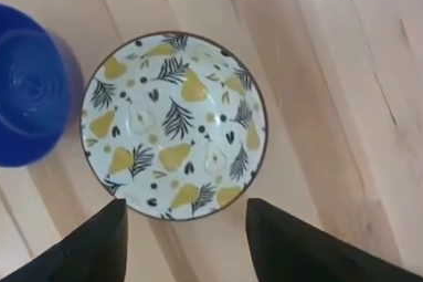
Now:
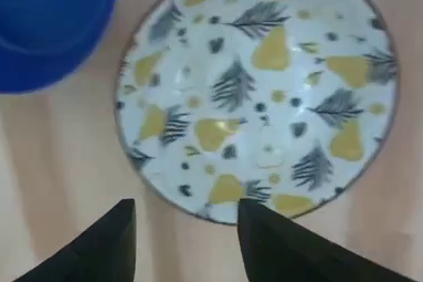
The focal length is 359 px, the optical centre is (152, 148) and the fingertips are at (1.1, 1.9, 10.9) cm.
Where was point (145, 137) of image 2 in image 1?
[115, 171]
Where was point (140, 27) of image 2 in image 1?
[83, 101]
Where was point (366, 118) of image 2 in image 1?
[254, 116]
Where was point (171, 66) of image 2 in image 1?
[125, 119]
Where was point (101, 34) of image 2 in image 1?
[68, 112]
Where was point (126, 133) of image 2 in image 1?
[97, 171]
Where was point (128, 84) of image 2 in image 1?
[90, 138]
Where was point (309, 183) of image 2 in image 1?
[238, 174]
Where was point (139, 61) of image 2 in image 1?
[93, 122]
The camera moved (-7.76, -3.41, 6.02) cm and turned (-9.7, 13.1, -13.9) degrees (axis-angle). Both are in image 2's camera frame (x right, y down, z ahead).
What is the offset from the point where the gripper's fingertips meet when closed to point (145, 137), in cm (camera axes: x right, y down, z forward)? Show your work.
Same point in image 1: (115, 171)
Lens distortion: small
Corrected for the turn = (115, 171) rotated by (9.7, -13.1, 13.9) degrees = (31, 89)
Disparity in x = 31 − 145 = -114 px
Pixels from centre = 31 − 152 = -121 px
Depth = (focal length × move right − pixels from centre × move ahead) ÷ disparity = (359 × (-7.76) − (-121) × 6.02) ÷ (-114) = (-2785.84 − (-728.42)) ÷ (-114) = -2057.42 ÷ (-114) = 18.0 cm
Right of the camera = (x − centre x) × depth ÷ focal length = (145 − 152) × 18.0 ÷ 359 = -0.4 cm
Down from the camera = (y − centre y) × depth ÷ focal length = (137 − 148) × 18.0 ÷ 359 = -0.6 cm
Offset = (right, down, depth) − fingertips = (-0.4, -0.6, 18.0) − (1.1, 1.9, 10.9) = (-1.5, -2.5, 7.1) cm
Between the fingers? no
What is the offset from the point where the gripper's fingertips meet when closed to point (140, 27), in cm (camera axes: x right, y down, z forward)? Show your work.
Same point in image 1: (83, 101)
Lens distortion: small
Corrected for the turn = (83, 101) rotated by (9.7, -13.1, 13.9) degrees = (11, 4)
Disparity in x = 11 − 140 = -129 px
Pixels from centre = 11 − 152 = -141 px
Depth = (focal length × move right − pixels from centre × move ahead) ÷ disparity = (359 × (-7.76) − (-141) × 6.02) ÷ (-129) = (-2785.84 − (-848.82)) ÷ (-129) = -1937.02 ÷ (-129) = 15.0 cm
Right of the camera = (x − centre x) × depth ÷ focal length = (140 − 152) × 15.0 ÷ 359 = -0.5 cm
Down from the camera = (y − centre y) × depth ÷ focal length = (27 − 148) × 15.0 ÷ 359 = -5.1 cm
Offset = (right, down, depth) − fingertips = (-0.5, -5.1, 15.0) − (1.1, 1.9, 10.9) = (-1.6, -7.0, 4.1) cm
Between the fingers? no
